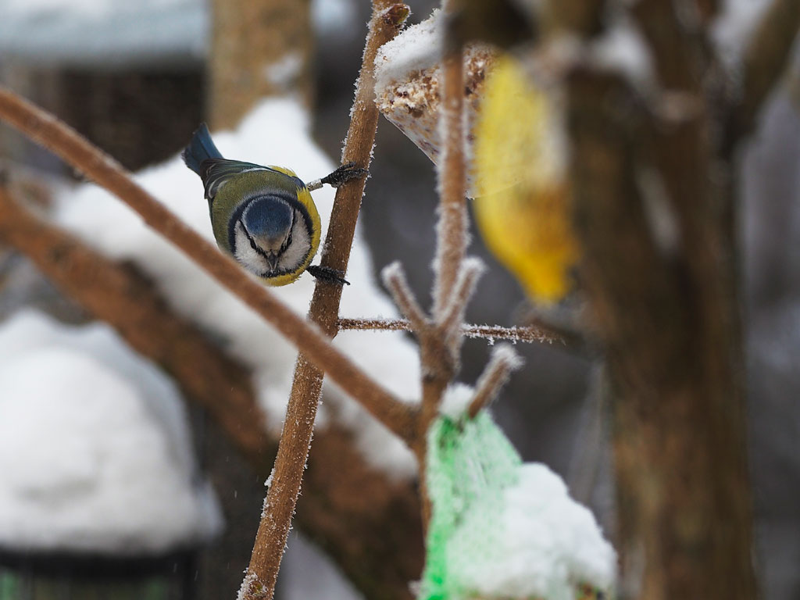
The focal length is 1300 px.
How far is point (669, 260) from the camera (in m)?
0.198
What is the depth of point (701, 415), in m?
0.202
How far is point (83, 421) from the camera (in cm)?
56.3
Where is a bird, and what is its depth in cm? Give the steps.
Location: (264, 212)
Edges: (187, 145), (347, 283)
Size in the image = sqrt((347 - 187)**2 + (283 - 145)**2) = 211 px
True size ~ 6.3 cm
Depth = focal length * true size / size in the image = 1300 * 6.3 / 211 = 38.8 cm
